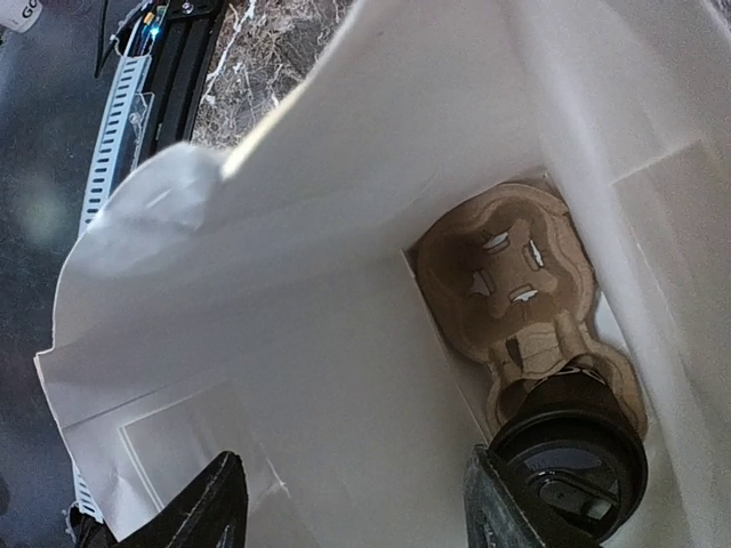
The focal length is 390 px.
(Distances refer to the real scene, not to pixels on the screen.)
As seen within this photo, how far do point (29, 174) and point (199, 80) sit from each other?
0.852 ft

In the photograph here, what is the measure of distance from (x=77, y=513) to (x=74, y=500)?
0.019 metres

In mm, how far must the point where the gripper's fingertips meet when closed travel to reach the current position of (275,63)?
354

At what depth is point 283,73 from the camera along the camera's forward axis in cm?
32.8

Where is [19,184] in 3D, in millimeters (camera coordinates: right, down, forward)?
(-423, -114, 360)

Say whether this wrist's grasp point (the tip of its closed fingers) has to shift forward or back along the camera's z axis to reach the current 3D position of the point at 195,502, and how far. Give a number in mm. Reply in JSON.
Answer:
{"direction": "back", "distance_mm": 26}

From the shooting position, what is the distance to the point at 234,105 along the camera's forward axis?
33.1cm

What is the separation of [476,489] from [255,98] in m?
0.348

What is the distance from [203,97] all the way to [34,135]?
0.264 m

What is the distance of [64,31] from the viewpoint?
0.374 meters

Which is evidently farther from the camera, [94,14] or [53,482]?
[94,14]

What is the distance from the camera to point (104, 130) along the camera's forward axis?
1.137ft

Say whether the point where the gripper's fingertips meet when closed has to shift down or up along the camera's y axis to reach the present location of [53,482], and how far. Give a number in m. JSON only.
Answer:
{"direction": "down", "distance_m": 0.200}

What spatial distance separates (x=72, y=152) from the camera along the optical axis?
0.351m

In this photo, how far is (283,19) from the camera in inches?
13.11

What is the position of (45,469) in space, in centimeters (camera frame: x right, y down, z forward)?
(-37.8, 23.8, 33.1)

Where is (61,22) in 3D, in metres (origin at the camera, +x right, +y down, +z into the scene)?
(-0.433, -0.372, 0.378)

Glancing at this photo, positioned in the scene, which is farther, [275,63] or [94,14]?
[94,14]

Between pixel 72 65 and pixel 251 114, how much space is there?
0.986 feet

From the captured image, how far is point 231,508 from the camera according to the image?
0.083m

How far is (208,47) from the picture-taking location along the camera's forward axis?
0.341 m

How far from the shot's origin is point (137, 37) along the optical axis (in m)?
0.354

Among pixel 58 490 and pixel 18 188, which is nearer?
pixel 58 490

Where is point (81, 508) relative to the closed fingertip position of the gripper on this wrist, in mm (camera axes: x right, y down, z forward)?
(-321, 222, 230)

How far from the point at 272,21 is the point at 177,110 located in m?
0.132
